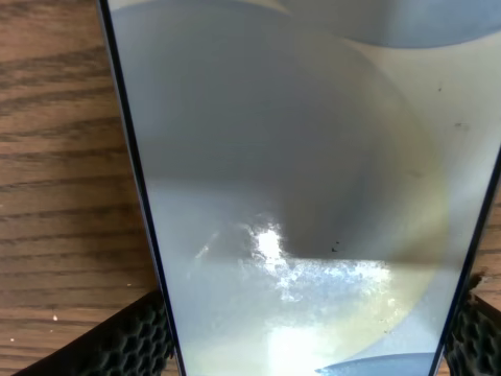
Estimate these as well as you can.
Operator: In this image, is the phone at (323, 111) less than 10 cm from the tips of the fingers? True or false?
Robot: True
